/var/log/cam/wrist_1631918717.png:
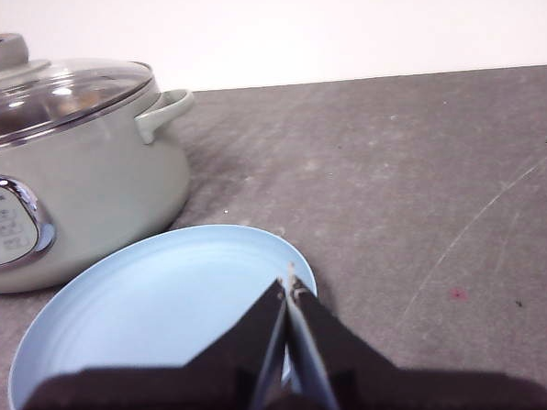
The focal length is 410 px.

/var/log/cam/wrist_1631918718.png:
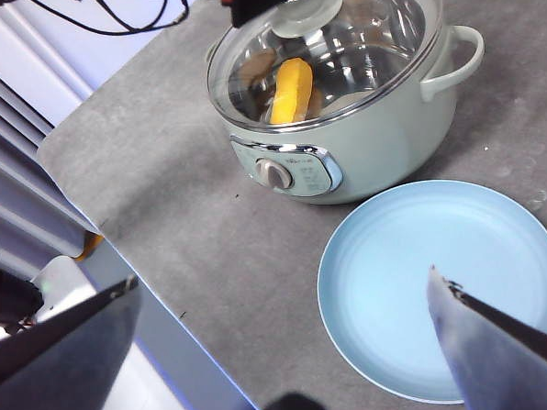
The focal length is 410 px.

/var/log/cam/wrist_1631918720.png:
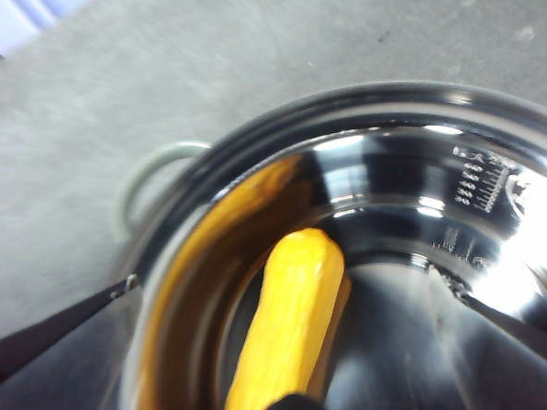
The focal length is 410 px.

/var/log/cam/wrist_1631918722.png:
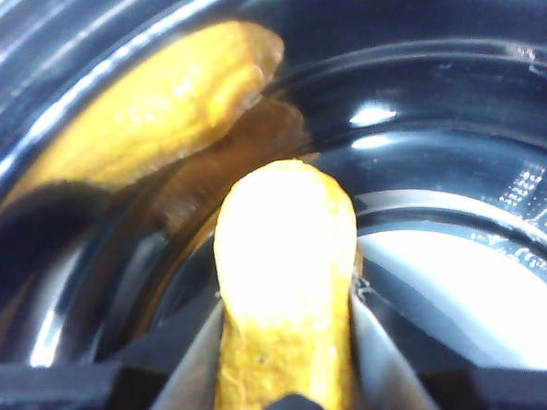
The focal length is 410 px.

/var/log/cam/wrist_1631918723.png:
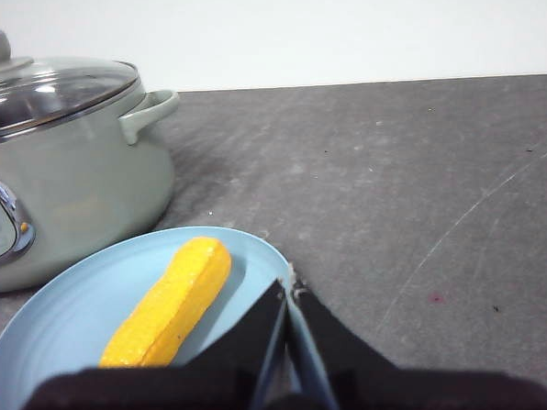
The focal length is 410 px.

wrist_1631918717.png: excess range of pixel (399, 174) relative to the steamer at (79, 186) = 11 cm
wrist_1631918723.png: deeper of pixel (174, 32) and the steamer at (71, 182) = Pixel (174, 32)
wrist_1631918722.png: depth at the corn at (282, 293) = 10 cm
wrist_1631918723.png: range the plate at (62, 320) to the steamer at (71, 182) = 10 cm
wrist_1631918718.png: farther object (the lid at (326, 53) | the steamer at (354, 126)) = The lid
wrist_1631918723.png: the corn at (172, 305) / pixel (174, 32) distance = 68 cm
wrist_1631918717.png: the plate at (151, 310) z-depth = 31 cm
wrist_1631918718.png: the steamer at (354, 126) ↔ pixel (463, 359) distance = 26 cm
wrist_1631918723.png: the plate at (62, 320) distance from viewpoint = 31 cm
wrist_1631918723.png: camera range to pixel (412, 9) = 67 cm
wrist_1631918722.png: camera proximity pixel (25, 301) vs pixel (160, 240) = Pixel (25, 301)
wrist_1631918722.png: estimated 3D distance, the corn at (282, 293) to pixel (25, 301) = 6 cm
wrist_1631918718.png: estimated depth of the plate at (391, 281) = 38 cm
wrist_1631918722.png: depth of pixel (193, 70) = 11 cm
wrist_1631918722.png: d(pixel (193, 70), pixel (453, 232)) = 11 cm
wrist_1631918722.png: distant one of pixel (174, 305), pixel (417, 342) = Pixel (174, 305)
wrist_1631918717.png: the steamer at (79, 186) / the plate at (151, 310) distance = 11 cm
